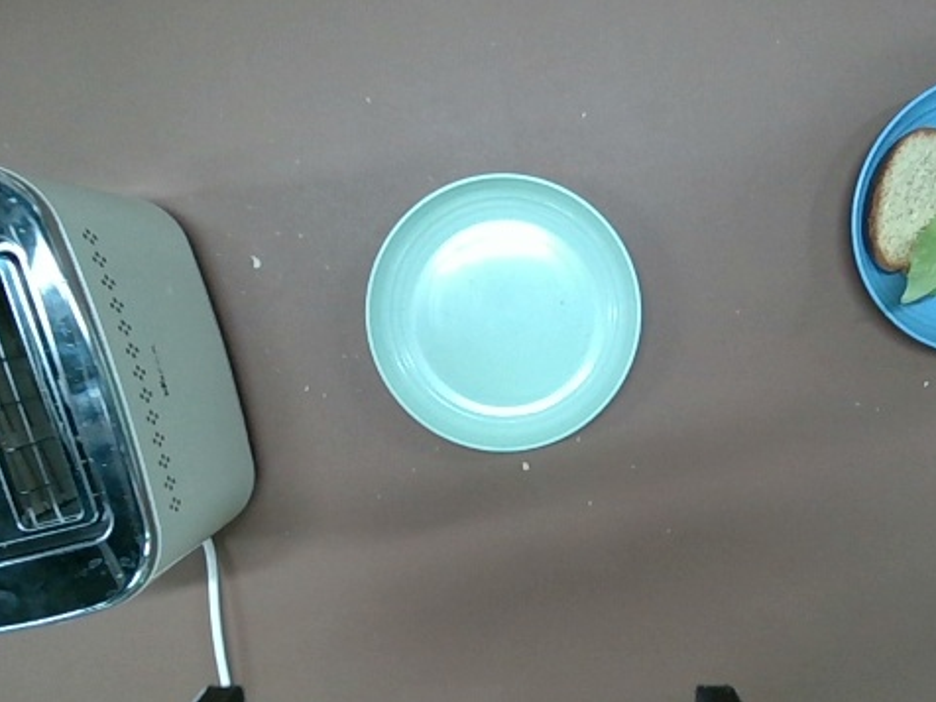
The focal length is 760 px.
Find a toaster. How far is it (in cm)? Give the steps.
Position in the image: (58, 301)
Edges: (69, 185), (69, 616)
Apparent size = 616 - 185 = 431 px
Actual size ≈ 24.2 cm
Depth = focal length * actual size / apparent size = 760 * 24.2 / 431 = 42.7 cm
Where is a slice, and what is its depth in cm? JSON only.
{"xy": [929, 177], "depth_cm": 53.7}
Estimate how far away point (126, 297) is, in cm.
44.0
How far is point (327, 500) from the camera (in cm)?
59.7
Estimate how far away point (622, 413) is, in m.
0.585
